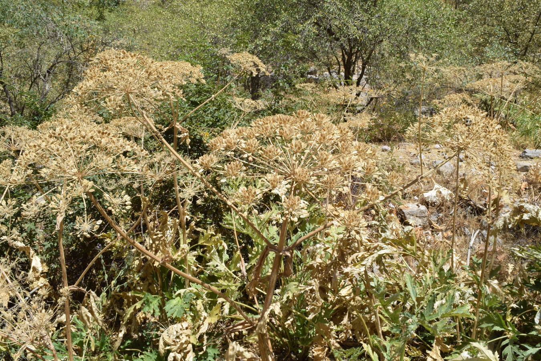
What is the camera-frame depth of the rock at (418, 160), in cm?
810.5
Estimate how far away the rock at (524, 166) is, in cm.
678.1
